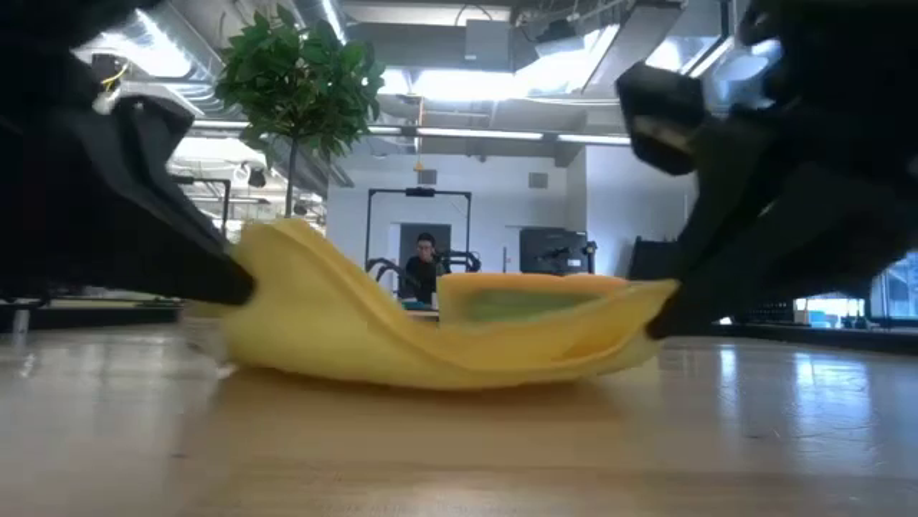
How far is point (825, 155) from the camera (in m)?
0.164
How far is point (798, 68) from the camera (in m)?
0.167
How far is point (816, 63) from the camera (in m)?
0.158
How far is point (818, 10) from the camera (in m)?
0.134
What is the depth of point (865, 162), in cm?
15.5
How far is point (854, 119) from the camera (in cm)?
15.7
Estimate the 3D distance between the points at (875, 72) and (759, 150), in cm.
3.8
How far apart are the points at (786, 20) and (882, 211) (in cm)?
6.5
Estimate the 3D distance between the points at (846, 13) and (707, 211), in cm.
7.1
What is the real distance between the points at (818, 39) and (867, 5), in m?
0.028
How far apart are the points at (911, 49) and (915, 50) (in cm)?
0.6
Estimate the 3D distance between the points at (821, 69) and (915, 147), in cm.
3.8
